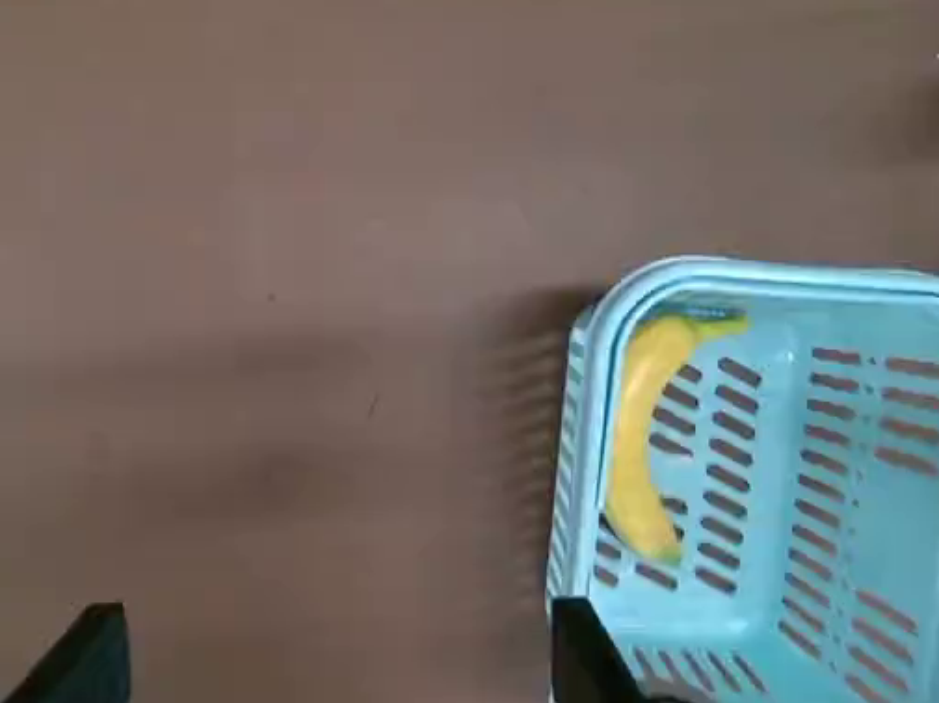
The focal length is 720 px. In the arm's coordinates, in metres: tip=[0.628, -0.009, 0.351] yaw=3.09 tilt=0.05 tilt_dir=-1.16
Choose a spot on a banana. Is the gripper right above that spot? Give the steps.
Banana: at (634, 436)
Where the gripper would land: (385, 395)
Gap right in the picture ≈ 0.160 m
Gap up in the picture ≈ -0.023 m
Picture right, in the arm's axes = (cos(yaw), sin(yaw)) = (cos(3.09), sin(3.09)) = (-0.999, 0.052)
Picture up, in the arm's axes = (-sin(yaw), cos(yaw)) = (-0.052, -0.999)
Move = gap right × picture right + gap up × picture up = 0.160 × (-0.999, 0.052) + (-0.023) × (-0.052, -0.999) = (-0.159, 0.031) m
Goal = tip + move = (0.628, -0.009) + (-0.159, 0.031) = (0.469, 0.022) m
Length of the move = √((-0.159)² + 0.031²) = 0.162 m
Lined up (within 0.02 m)? 0.162 ≥ 0.02, so no
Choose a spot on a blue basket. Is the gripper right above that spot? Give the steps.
Blue basket: at (778, 480)
Where the gripper would land: (385, 395)
Gap right in the picture ≈ 0.266 m
Gap up in the picture ≈ -0.059 m
Picture right, in the arm's axes = (cos(yaw), sin(yaw)) = (cos(3.09), sin(3.09)) = (-0.999, 0.052)
Picture up, in the arm's axes = (-sin(yaw), cos(yaw)) = (-0.052, -0.999)
Move = gap right × picture right + gap up × picture up = 0.266 × (-0.999, 0.052) + (-0.059) × (-0.052, -0.999) = (-0.263, 0.073) m
Goal = tip + move = (0.628, -0.009) + (-0.263, 0.073) = (0.365, 0.064) m
Length of the move = √((-0.263)² + 0.073²) = 0.273 m
Lined up (within 0.02 m)? 0.273 ≥ 0.02, so no
